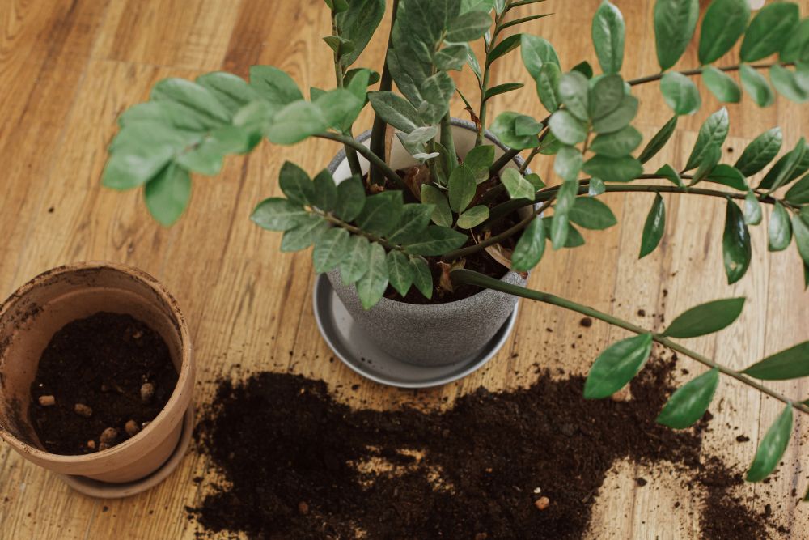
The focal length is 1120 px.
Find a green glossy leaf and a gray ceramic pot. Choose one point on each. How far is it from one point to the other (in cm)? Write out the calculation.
Green glossy leaf: pixel (735, 244), depth ~ 96.8 cm
Gray ceramic pot: pixel (432, 320), depth ~ 109.6 cm
Difference in the image plane ~ 26.8 cm
Depth difference = 109.6 - 96.8 = 12.8 cm
Straight-line distance = sqrt(difference in the image plane**2 + depth difference**2) = sqrt(26.8**2 + 12.8**2) = 29.7 cm
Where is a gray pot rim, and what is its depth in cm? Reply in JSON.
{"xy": [461, 301], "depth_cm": 108.7}
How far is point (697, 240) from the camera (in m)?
1.400
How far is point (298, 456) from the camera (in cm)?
128.7
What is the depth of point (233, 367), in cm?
133.5
